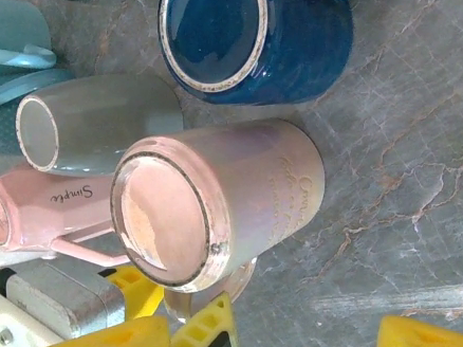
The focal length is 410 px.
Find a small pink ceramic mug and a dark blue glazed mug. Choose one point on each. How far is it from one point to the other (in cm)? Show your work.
Small pink ceramic mug: pixel (32, 209), depth ~ 31.2 cm
Dark blue glazed mug: pixel (255, 24), depth ~ 19.6 cm
Difference across the image ~ 19.9 cm
Depth difference = 31.2 - 19.6 = 11.6 cm
Distance = sqrt(difference across the image**2 + depth difference**2) = sqrt(19.9**2 + 11.6**2) = 23.0 cm
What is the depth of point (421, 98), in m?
0.24
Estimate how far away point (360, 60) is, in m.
0.26
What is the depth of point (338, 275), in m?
0.30
